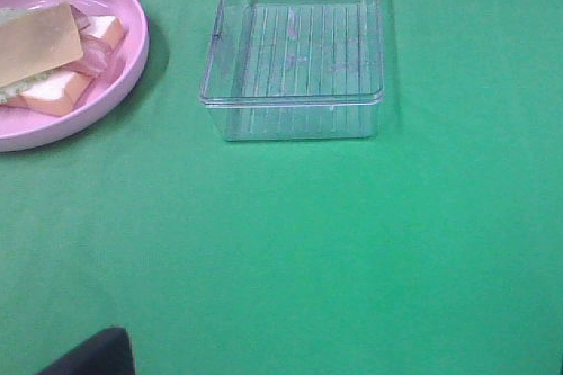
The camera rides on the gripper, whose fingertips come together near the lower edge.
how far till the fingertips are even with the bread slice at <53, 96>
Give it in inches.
13.6 inches.
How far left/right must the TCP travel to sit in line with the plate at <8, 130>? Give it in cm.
25.3 centimetres to the left.
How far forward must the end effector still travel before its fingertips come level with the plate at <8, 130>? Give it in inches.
13.5 inches.
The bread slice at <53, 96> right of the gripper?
No.
